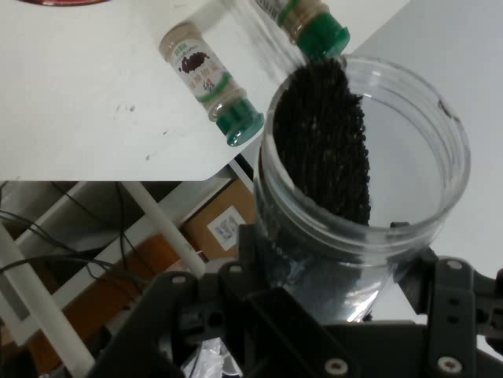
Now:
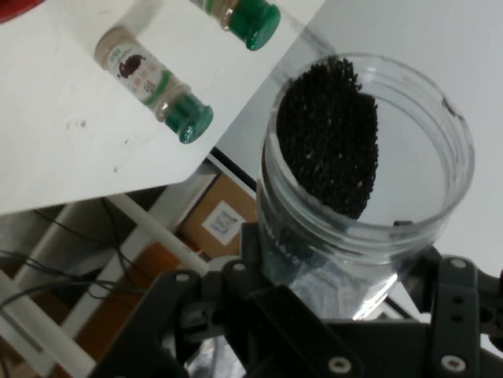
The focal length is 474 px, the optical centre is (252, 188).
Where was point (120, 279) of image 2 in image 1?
[118, 263]
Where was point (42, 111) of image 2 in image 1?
[99, 89]
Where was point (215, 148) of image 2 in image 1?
[240, 154]
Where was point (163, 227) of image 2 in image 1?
[169, 221]
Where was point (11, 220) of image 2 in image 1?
[22, 184]
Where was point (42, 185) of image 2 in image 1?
[79, 159]
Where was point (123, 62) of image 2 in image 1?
[187, 57]
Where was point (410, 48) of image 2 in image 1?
[451, 93]
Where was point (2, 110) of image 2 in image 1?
[65, 81]
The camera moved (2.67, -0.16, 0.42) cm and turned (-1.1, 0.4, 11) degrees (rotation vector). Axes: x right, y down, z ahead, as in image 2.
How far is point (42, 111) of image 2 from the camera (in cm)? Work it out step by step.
Match in image 1: (99, 89)
Lens distortion: small
With the camera's turn undone = (99, 89) rotated by (1.1, -0.4, -11) degrees = (78, 111)
Disparity in x = 78 − 42 = 36 px
Pixels from centre = 78 − 252 = -174 px
Depth = (focal length × move right − pixels from centre × move ahead) ÷ disparity = (474 × 2.67 − (-174) × 0.42) ÷ 36 = (1265.58 − (-73.08)) ÷ 36 = 1338.66 ÷ 36 = 37.2 cm
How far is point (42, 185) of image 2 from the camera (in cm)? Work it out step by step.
Match in image 1: (79, 159)
Lens distortion: small
With the camera's turn undone = (79, 159) rotated by (1.1, -0.4, -11) degrees = (72, 184)
Disparity in x = 72 − 42 = 30 px
Pixels from centre = 72 − 252 = -180 px
Depth = (focal length × move right − pixels from centre × move ahead) ÷ disparity = (474 × 2.67 − (-180) × 0.42) ÷ 30 = (1265.58 − (-75.6)) ÷ 30 = 1341.18 ÷ 30 = 44.7 cm
